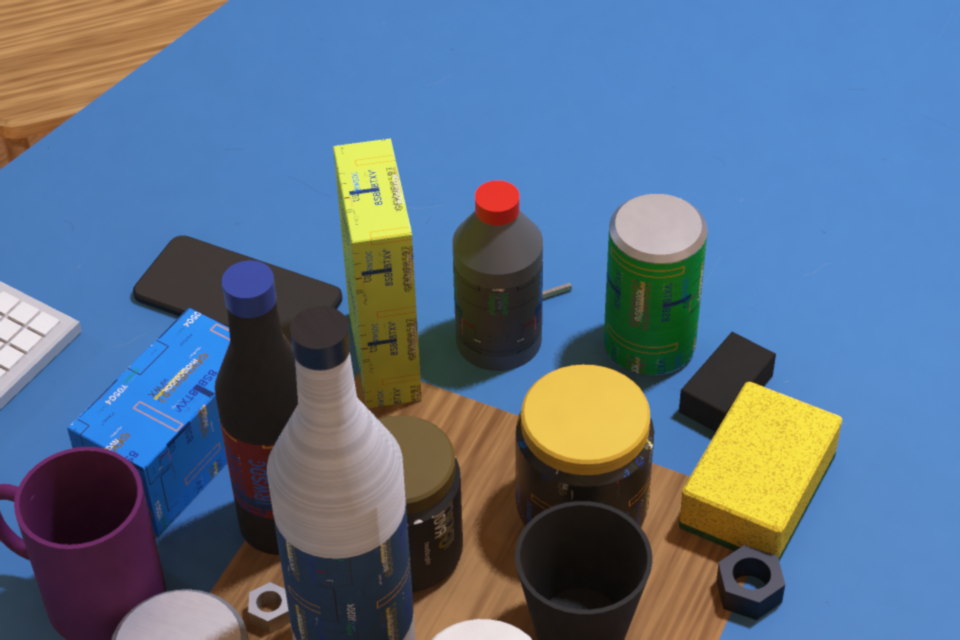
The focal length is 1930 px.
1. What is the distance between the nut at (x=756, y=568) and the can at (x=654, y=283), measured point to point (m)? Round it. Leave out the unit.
0.2
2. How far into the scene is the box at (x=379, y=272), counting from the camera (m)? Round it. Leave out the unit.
1.3
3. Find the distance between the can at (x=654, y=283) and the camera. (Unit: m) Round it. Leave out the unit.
1.3
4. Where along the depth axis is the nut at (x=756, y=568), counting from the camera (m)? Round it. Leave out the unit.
1.2
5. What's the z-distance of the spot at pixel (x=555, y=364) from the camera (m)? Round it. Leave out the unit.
1.4
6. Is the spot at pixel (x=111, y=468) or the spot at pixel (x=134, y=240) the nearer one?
spot at pixel (x=111, y=468)
